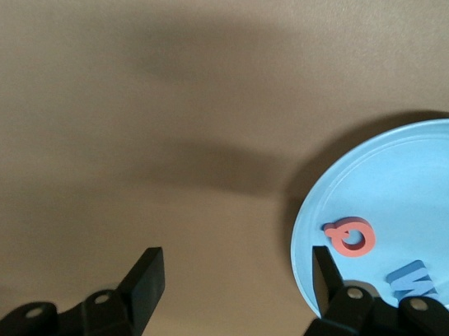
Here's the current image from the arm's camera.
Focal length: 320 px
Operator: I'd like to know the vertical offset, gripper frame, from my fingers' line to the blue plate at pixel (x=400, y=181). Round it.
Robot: Up: 0.02 meters
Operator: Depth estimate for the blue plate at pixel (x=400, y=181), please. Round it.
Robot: Approx. 0.23 meters
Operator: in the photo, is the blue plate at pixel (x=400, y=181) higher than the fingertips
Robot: Yes
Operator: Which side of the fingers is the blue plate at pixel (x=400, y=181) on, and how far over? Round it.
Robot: Right: 0.11 meters
